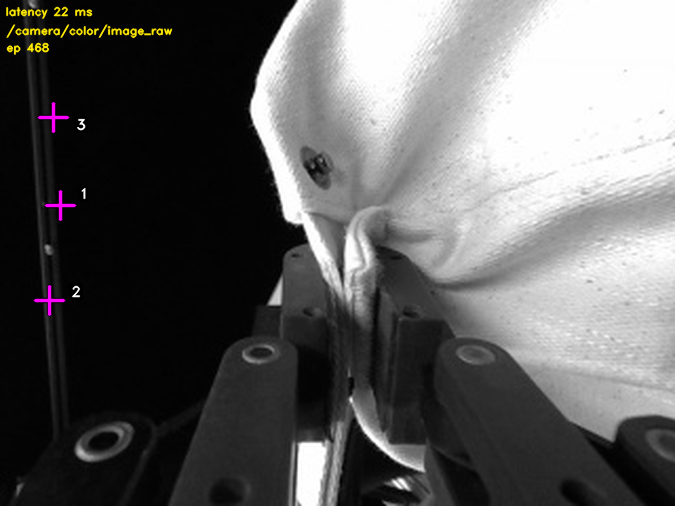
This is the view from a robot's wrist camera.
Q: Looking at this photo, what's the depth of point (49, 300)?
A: 1028 mm
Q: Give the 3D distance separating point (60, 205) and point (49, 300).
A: 228 mm
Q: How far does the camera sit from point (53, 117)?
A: 957 mm
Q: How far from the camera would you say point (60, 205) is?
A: 998 mm
